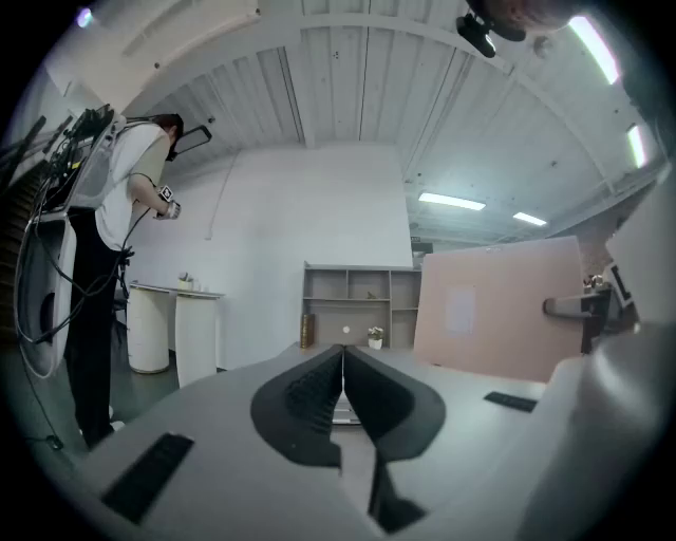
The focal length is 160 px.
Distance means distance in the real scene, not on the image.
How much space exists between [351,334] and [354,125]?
6.895ft

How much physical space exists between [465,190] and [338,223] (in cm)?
256.8

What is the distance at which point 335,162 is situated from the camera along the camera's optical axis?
150.3 centimetres

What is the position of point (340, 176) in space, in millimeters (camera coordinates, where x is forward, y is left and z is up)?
(1457, -8, 923)

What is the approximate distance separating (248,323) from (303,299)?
1.813 ft

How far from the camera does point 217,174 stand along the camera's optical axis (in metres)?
1.51

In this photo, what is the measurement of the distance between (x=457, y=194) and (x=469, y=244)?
203.4 cm

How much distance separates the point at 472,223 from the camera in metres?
3.08

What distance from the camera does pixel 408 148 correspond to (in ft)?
5.39

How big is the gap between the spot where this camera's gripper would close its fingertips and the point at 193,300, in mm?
1091

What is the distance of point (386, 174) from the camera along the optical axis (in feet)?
4.82

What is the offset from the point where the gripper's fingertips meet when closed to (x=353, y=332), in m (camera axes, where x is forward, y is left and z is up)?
(1.039, -0.093, -0.419)

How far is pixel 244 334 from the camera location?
3.762 ft

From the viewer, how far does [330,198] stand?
1.40 metres

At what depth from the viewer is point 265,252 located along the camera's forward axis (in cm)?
129.3

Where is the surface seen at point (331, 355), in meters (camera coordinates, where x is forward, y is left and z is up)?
(0.095, 0.006, -0.055)

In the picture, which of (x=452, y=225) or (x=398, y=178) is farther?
(x=452, y=225)

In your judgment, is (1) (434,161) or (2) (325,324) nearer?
(2) (325,324)

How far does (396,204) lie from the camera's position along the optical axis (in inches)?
54.77

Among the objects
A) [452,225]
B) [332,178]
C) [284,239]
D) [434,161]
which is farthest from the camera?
[452,225]

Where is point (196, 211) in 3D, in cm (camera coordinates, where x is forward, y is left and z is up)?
(139.9, 162.5, 65.8)

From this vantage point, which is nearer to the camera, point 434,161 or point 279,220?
point 279,220

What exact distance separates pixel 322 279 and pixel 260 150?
178.6cm

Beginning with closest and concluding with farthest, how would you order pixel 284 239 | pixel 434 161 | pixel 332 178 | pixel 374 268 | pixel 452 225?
pixel 374 268
pixel 284 239
pixel 332 178
pixel 434 161
pixel 452 225

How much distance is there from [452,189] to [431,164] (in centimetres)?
78.5

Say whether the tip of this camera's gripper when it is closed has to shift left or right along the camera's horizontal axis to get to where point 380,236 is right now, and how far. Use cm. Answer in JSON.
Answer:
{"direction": "right", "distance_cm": 34.1}

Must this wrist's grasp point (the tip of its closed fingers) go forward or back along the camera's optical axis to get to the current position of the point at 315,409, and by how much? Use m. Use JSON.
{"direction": "back", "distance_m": 0.041}
